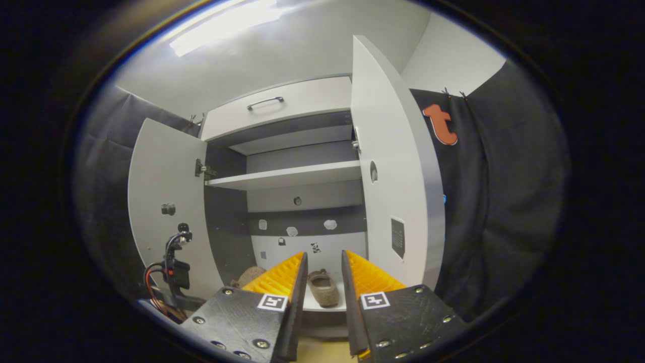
whats closer to the camera the point at (x=348, y=159) or the point at (x=278, y=273)

The point at (x=278, y=273).

What depth would a depth sensor at the camera report for the point at (x=216, y=225) in cm?

43.6 cm.

Can you tell how far the point at (x=359, y=94) is from the camera in cm?

22.6 cm.

So which is further, the point at (x=320, y=210) or the point at (x=280, y=182)?

The point at (x=320, y=210).

What's the z-distance of the point at (x=337, y=100) from the camera in cm?

36.8 cm.

What's the spatial distance between the point at (x=348, y=159) and the point at (x=337, y=100) in cm?

29.5 cm.

how far between the point at (x=278, y=273) and the point at (x=280, y=182)
Answer in cm.

42.3 cm.

